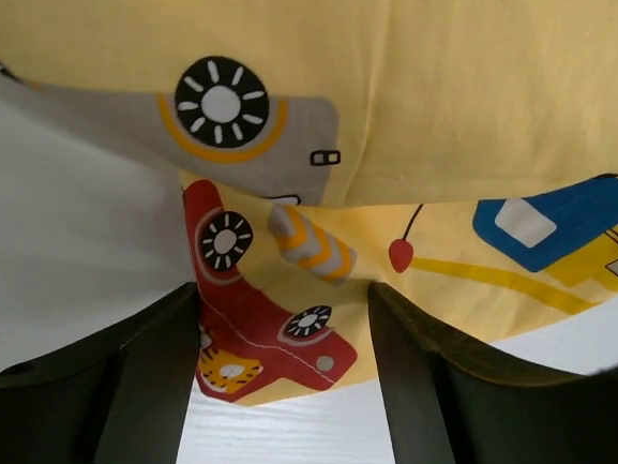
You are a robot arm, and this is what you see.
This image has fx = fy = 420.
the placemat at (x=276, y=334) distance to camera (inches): 5.6
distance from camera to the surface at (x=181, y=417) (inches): 4.7
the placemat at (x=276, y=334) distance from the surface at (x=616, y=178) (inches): 5.5
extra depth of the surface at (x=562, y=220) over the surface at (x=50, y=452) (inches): 4.2
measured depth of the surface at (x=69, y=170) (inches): 4.8
